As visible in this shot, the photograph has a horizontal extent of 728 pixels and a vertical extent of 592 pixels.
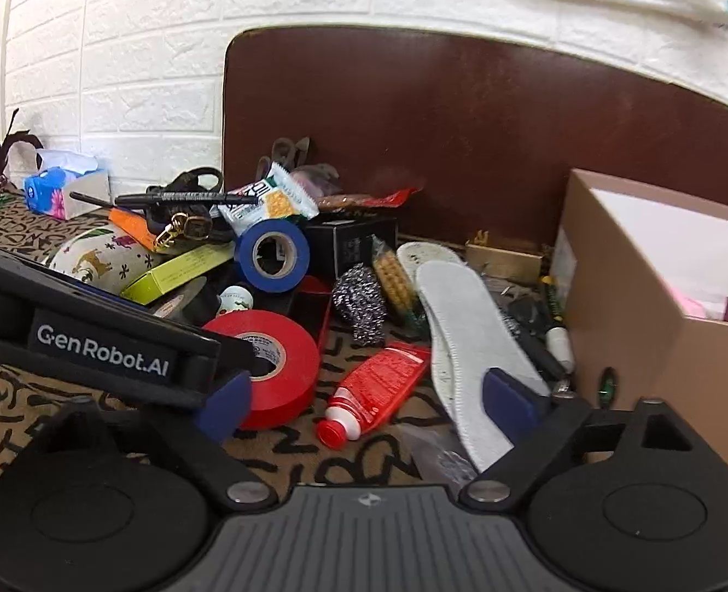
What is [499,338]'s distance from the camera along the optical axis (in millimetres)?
278

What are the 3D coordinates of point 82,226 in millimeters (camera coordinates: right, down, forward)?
(-397, -92, 471)

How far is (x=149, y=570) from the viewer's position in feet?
0.12

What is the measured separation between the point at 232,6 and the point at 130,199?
0.29 metres

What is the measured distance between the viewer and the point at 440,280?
31.6 cm

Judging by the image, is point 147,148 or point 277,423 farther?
point 147,148

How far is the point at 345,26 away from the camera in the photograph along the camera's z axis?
0.37 m

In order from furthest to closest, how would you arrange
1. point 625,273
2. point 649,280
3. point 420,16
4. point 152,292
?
point 420,16 → point 152,292 → point 625,273 → point 649,280

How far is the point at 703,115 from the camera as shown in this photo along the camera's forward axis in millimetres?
286

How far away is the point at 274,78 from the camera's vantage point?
41.4 cm

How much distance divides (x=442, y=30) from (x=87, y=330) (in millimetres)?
411

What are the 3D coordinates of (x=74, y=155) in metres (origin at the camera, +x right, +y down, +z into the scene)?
(-0.473, -0.220, 0.512)

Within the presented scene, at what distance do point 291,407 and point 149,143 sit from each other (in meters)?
0.49

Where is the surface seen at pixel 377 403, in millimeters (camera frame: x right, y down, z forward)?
(8, 64, 239)

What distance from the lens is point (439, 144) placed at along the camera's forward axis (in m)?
0.40

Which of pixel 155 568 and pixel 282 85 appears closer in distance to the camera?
pixel 155 568

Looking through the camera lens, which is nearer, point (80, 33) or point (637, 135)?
point (637, 135)

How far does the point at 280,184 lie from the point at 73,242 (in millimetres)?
191

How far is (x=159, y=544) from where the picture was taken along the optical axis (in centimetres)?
4.3

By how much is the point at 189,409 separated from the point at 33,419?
0.694 feet

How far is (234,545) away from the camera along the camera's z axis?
46 mm

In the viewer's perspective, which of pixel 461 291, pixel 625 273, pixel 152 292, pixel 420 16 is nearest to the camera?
pixel 625 273

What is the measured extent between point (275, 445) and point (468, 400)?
114 mm
